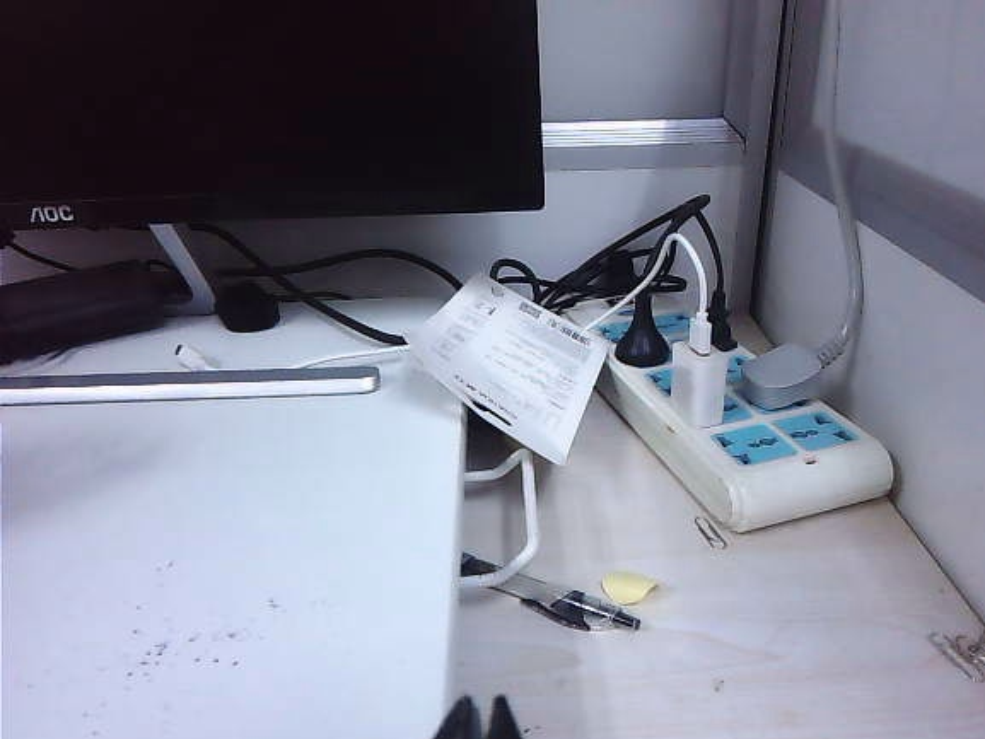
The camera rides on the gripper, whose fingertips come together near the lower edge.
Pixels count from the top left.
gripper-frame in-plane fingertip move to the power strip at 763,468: 110 mm right and 152 mm down
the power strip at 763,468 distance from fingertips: 322 mm
